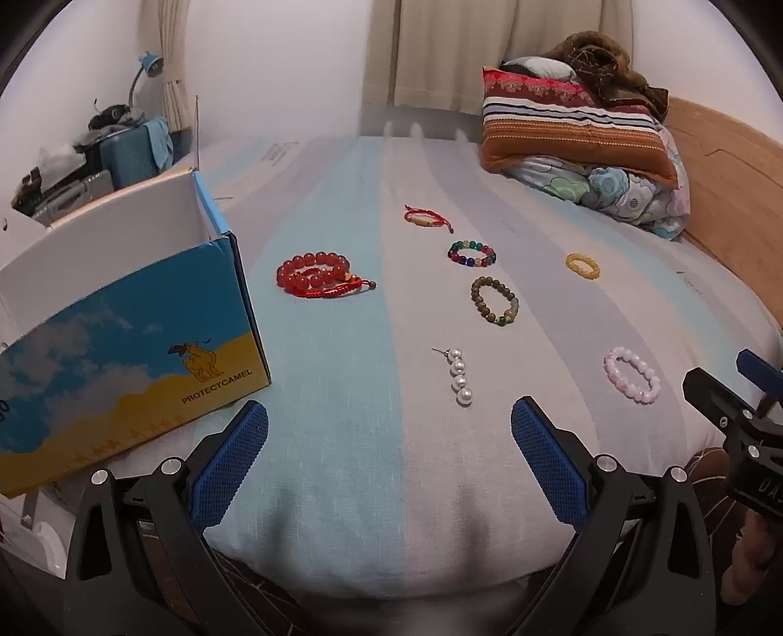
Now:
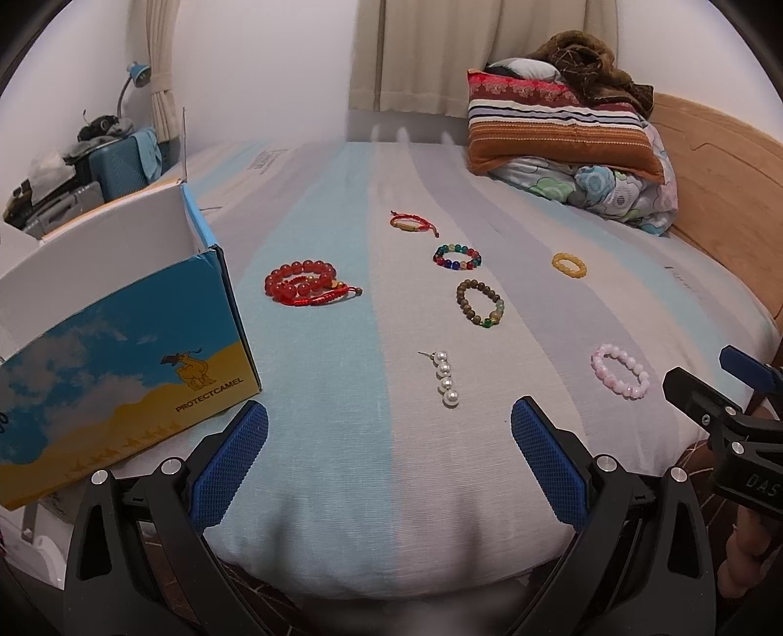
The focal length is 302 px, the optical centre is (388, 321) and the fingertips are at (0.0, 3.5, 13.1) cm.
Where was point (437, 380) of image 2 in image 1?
[451, 378]
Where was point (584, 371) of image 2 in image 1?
[597, 373]
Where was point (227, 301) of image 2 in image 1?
[239, 290]
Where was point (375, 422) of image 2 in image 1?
[385, 420]
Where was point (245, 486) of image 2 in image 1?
[247, 485]
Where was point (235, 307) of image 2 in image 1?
[247, 296]
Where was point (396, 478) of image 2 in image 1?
[405, 478]
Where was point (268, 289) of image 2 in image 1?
[280, 280]
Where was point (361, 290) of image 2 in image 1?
[374, 284]
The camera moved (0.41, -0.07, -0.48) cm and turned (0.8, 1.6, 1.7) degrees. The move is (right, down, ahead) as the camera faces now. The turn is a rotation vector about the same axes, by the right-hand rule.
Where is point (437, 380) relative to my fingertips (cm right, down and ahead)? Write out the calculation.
In image 1: (451, 378)
Lens distortion: small
Without the rotation = (451, 378) rotated by (-0.8, -1.6, -1.7) degrees = (444, 380)
Disparity in x = 444 - 437 = 7 px, too small to triangulate
Depth by eye ≈ 22.7 cm
Right of the camera = (x - centre x) * depth / focal length = (437 - 388) * 22.7 / 302 = 3.7 cm
Down from the camera = (y - centre y) * depth / focal length = (380 - 321) * 22.7 / 302 = 4.4 cm
From the fingertips = (right, down, depth) - fingertips = (3.7, 4.4, 22.7) - (0.0, 3.5, 13.1) = (3.7, 0.9, 9.6) cm
Between the fingers? no
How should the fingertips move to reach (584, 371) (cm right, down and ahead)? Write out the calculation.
In image 1: (597, 373)
Lens distortion: too large to triangulate
Depth by eye ≈ 23.7 cm
Right of the camera ≈ 18.4 cm
Down from the camera ≈ 4.7 cm
From the fingertips = (right, down, depth) - fingertips = (18.4, 4.7, 23.7) - (0.0, 3.5, 13.1) = (18.4, 1.2, 10.6) cm
Between the fingers? no
